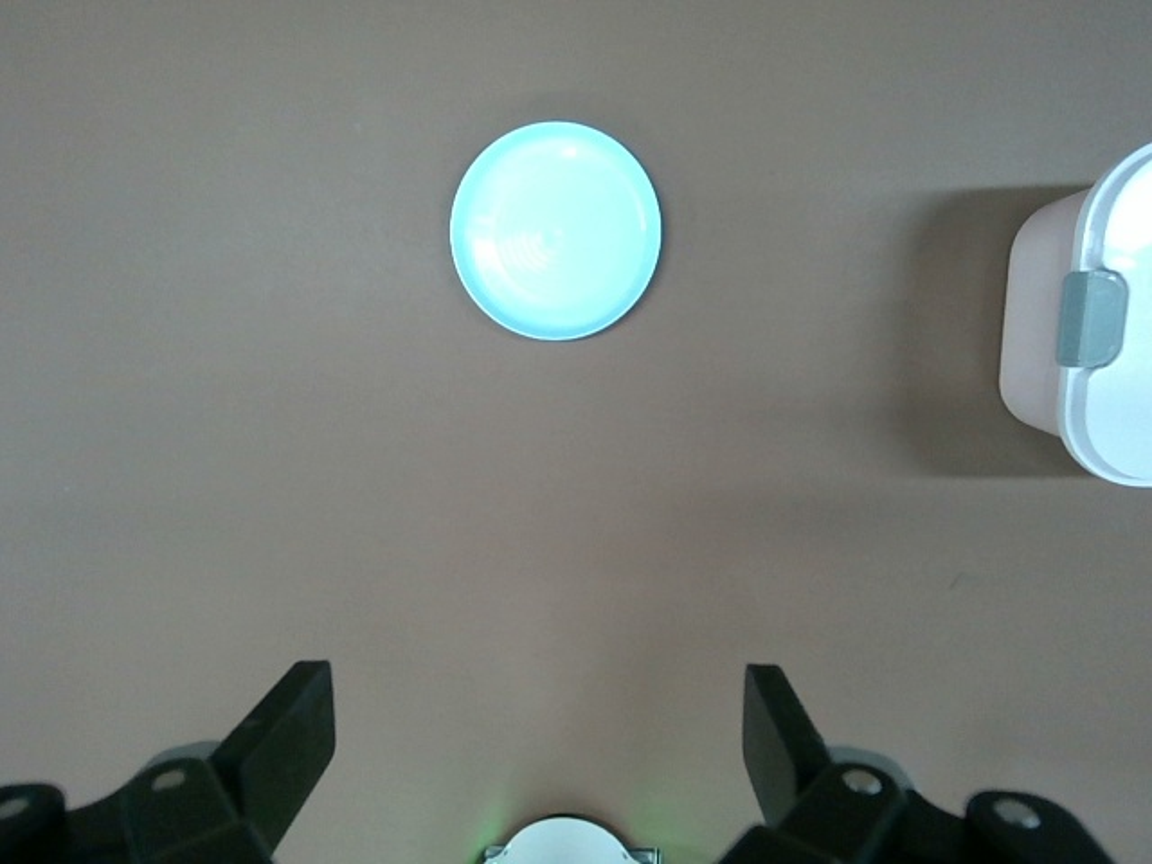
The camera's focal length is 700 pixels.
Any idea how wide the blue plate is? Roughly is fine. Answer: ~18 cm.
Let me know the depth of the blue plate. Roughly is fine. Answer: ~62 cm.
